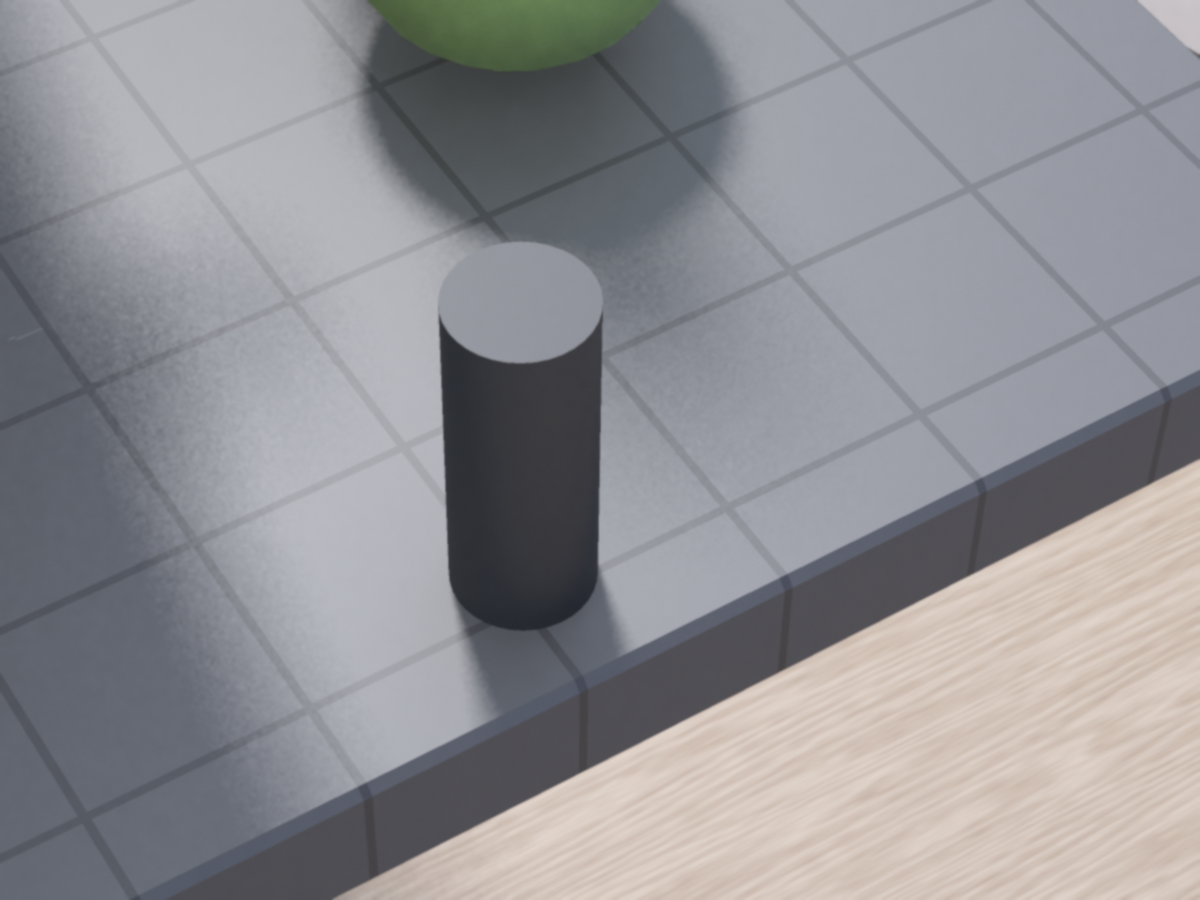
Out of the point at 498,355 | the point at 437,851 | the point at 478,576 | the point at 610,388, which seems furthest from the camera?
the point at 437,851

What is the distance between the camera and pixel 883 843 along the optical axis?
4.623 ft

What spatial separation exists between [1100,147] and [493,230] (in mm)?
130

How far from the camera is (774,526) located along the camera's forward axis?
61.9 cm

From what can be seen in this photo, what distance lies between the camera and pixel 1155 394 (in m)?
0.64

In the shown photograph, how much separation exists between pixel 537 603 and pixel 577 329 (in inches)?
2.64

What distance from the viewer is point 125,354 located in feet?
2.12

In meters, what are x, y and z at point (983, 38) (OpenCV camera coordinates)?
(0.083, -0.089, 0.708)

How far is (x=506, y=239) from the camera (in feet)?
2.19

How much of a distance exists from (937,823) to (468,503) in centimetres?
86.6

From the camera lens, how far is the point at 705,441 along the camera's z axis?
63.3cm

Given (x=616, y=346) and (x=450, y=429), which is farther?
(x=616, y=346)

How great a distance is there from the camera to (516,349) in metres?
0.55

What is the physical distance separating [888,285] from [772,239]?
26 mm

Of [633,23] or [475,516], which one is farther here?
[633,23]

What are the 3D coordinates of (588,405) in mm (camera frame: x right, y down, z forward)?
(-2, -8, 564)

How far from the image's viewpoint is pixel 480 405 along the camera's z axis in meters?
0.56
